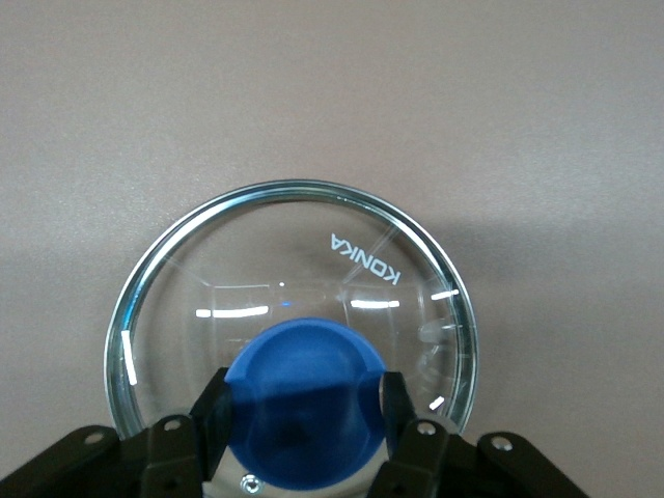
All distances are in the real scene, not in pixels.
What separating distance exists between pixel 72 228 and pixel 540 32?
0.256 meters

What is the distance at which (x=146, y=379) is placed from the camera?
0.623ft

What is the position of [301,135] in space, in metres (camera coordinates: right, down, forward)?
(-0.017, -0.059, 0.200)

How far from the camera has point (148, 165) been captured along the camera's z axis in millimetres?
194

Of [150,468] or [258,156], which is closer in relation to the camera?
[150,468]

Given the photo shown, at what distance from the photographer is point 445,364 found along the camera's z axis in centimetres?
19.8

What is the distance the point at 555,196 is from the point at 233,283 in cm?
17.2

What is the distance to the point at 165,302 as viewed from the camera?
0.189 meters

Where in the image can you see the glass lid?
(312, 269)

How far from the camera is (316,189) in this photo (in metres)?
0.190

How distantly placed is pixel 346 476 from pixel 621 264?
0.608 feet

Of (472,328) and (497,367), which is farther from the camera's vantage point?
(497,367)

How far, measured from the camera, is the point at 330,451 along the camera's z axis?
0.140m

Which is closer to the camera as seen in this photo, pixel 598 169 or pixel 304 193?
pixel 304 193

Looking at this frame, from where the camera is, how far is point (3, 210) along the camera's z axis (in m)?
0.190

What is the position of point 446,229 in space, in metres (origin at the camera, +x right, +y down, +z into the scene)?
(0.057, -0.012, 0.208)

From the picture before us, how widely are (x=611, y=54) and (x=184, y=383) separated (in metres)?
0.276

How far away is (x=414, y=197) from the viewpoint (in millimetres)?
205
